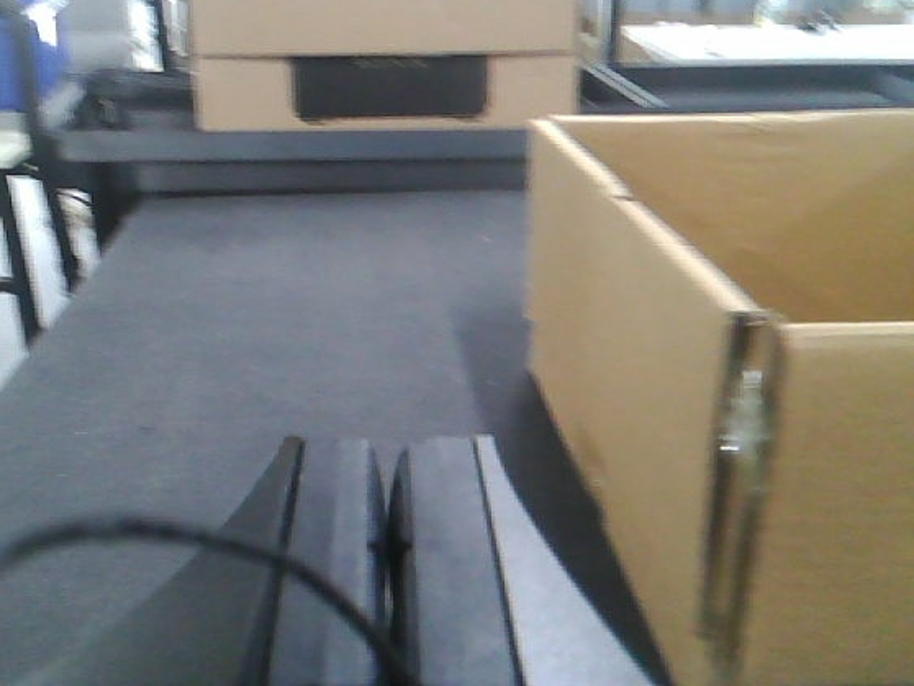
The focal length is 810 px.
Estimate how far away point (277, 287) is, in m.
0.796
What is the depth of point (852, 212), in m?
0.558
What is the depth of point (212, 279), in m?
0.817
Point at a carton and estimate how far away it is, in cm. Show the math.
Pixel: (321, 31)
Edge pixels: (191, 33), (577, 29)
Span in the image = √((577 − 191)² + (33 − 29)²) = 386 px
Actual span ≈ 49.8 cm
Distance = focal length × actual span / span in the image = 810 × 49.8 / 386 = 104.5 cm
